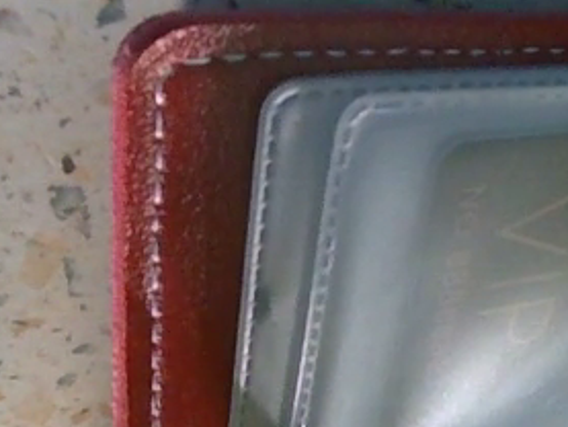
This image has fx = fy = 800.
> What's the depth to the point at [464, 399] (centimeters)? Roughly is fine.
Roughly 9 centimeters.
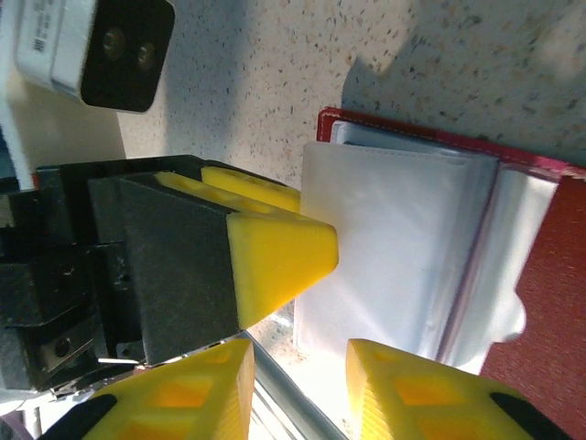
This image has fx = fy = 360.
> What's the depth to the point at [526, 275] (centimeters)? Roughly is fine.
Roughly 11 centimeters.
